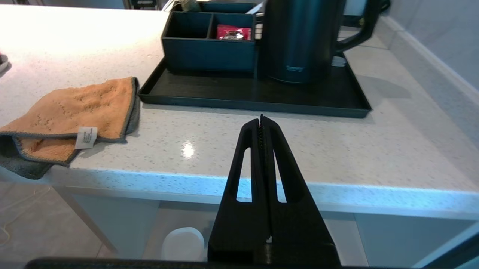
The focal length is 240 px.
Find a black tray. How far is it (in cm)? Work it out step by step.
Position in the image: (223, 90)
Edge pixels: (150, 76), (362, 90)
Apparent size = √((362 − 150)² + (90 − 76)²) = 212 px
True size ≈ 35.3 cm
Depth = focal length × true size ÷ apparent size = 240 × 35.3 ÷ 212 = 40.0 cm
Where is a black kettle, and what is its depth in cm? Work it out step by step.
Position in the image: (301, 45)
Edge pixels: (261, 41), (363, 41)
Apparent size = 363 − 261 = 102 px
True size ≈ 17.5 cm
Depth = focal length × true size ÷ apparent size = 240 × 17.5 ÷ 102 = 41.2 cm
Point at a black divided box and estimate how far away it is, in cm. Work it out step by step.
Position in the image: (197, 51)
Edge pixels: (162, 40), (254, 42)
Apparent size = √((254 − 162)² + (42 − 40)²) = 92 px
True size ≈ 16.0 cm
Depth = focal length × true size ÷ apparent size = 240 × 16.0 ÷ 92 = 41.7 cm
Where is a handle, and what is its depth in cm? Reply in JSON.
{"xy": [361, 36], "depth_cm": 40.4}
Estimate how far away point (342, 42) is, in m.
0.42
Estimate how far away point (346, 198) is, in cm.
29.6
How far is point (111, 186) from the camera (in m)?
0.31
